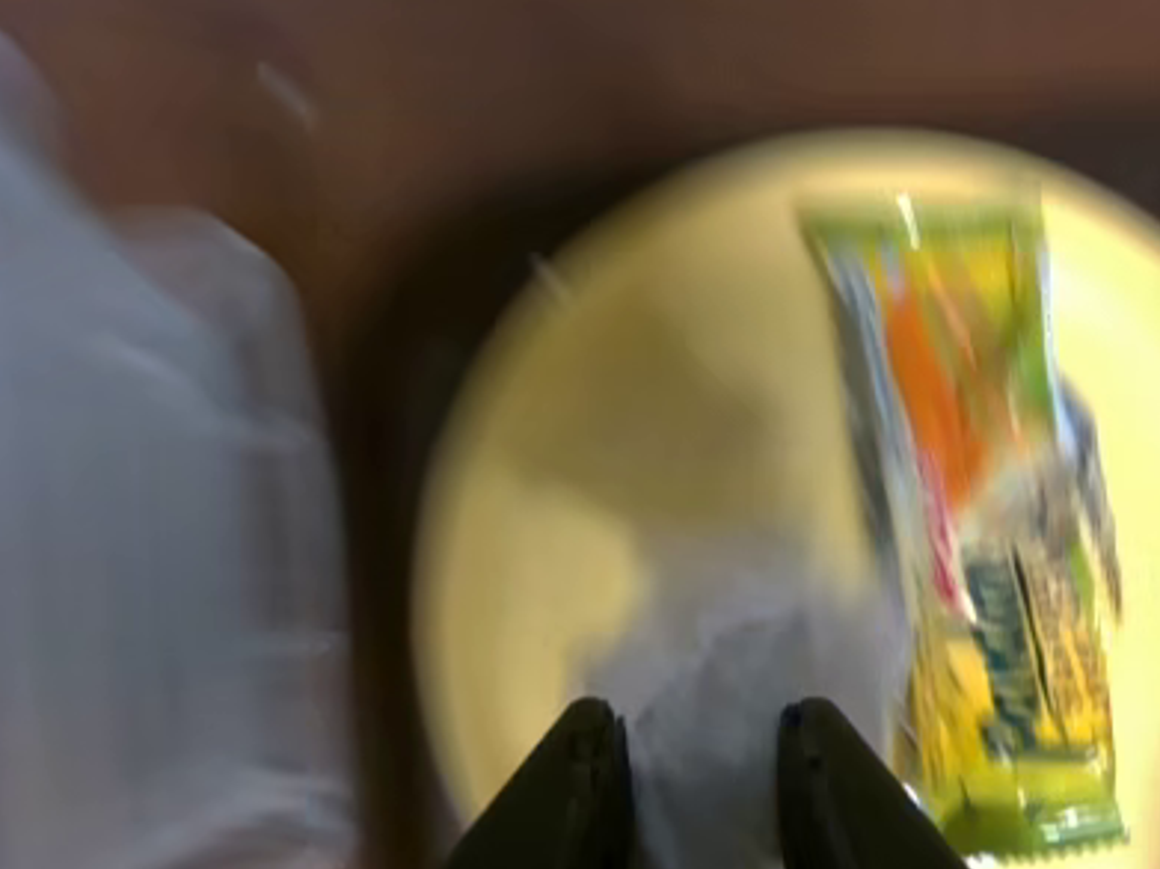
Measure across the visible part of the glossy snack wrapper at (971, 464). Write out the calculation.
Actual span ≈ 13.3 cm
Edges: (927, 200), (1038, 855)
Span in the image = sqrt((1038 - 927)^2 + (855 - 200)^2) = 664 px
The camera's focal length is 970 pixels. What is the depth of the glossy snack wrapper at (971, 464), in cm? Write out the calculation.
Distance = focal length * actual span / span in the image = 970 * 13.3 / 664 = 19.4 cm
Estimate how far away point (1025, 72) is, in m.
0.243
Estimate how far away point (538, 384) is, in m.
0.196
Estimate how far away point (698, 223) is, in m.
0.206
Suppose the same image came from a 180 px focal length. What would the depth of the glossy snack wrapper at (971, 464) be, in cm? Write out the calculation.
Distance = focal length * actual span / span in the image = 180 * 13.3 / 664 = 3.6 cm
